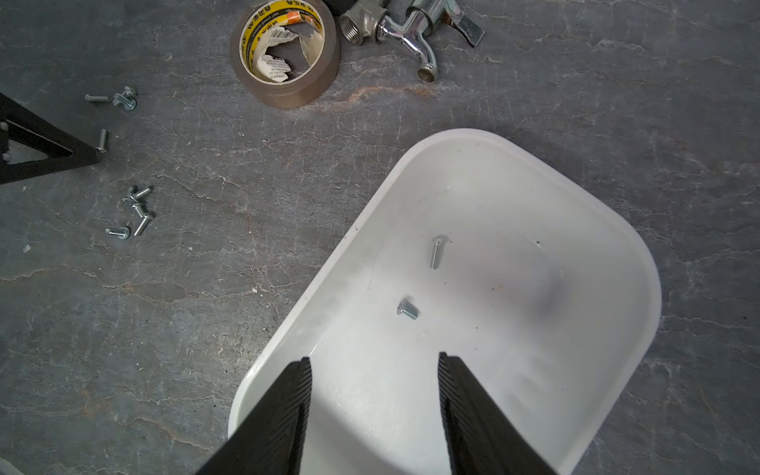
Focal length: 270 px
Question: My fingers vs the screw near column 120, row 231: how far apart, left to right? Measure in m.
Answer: left: 0.238 m

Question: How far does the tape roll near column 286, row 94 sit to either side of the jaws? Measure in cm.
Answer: left: 7.9 cm

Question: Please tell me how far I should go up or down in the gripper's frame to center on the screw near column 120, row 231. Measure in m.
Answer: down: 0.024 m

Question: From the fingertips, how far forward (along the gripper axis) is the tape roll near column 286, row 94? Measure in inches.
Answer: about 7.7 in

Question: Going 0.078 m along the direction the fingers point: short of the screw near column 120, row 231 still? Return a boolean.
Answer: true

